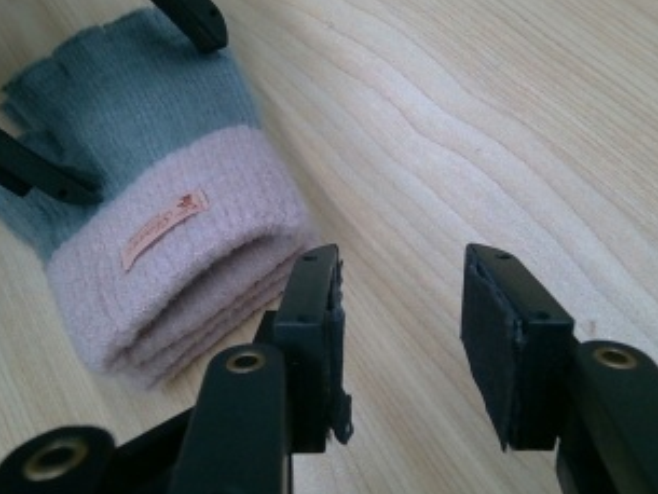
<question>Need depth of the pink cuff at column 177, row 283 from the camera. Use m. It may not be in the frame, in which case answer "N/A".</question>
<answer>0.142 metres</answer>
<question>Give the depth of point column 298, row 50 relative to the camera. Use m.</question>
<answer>0.210 metres</answer>
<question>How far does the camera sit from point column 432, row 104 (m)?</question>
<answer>0.189 metres</answer>
